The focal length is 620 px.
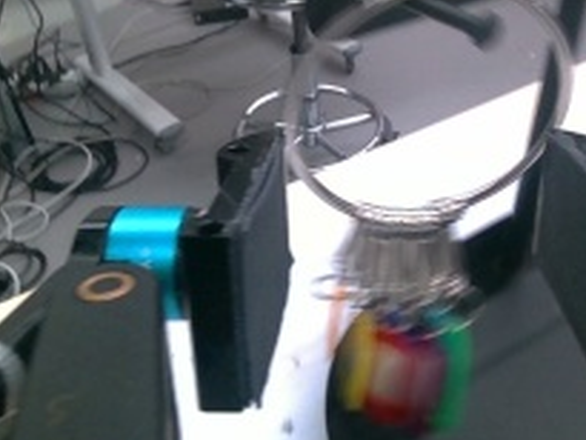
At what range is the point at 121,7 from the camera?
2180mm

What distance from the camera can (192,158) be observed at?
148.3 centimetres

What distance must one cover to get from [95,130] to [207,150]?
12.41 inches

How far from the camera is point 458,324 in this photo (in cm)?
22.7

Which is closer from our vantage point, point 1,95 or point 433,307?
point 433,307

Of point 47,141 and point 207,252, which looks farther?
point 47,141

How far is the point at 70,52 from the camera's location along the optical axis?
72.85 inches

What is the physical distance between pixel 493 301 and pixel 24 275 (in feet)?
3.67

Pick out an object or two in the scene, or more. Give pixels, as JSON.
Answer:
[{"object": "big metal key ring", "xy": [427, 95]}]

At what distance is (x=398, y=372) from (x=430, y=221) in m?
0.06

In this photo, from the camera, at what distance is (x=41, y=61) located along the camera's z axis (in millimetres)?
1815

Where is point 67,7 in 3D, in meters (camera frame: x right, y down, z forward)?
(-0.774, -0.738, 2.171)

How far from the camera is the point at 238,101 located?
65.51 inches

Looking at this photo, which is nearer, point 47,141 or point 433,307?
point 433,307

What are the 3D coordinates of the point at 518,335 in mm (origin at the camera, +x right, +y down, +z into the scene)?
(109, 56, 293)

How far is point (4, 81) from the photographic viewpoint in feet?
4.68

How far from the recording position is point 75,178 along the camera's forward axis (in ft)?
4.80

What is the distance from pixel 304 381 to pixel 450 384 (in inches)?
3.12
